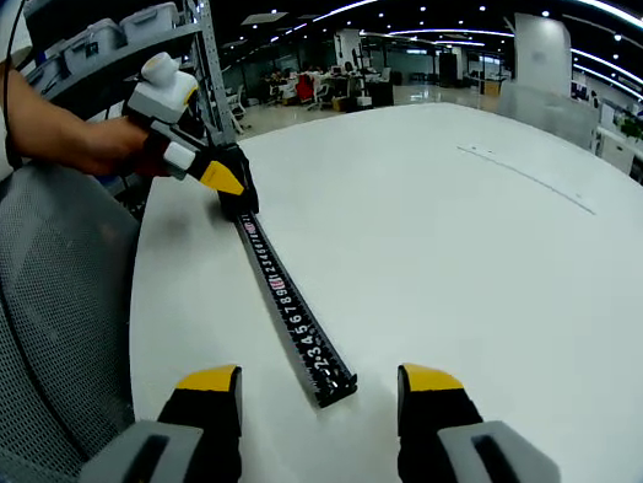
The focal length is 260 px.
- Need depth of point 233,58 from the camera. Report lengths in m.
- 4.875 meters
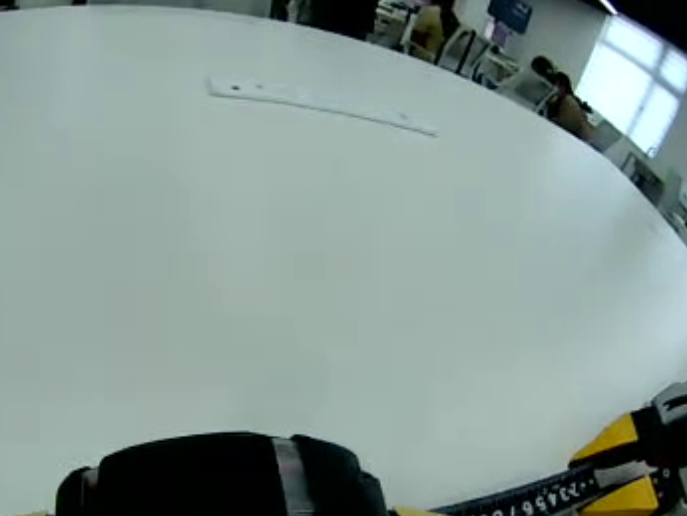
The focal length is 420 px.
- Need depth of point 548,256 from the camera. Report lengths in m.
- 0.417 meters
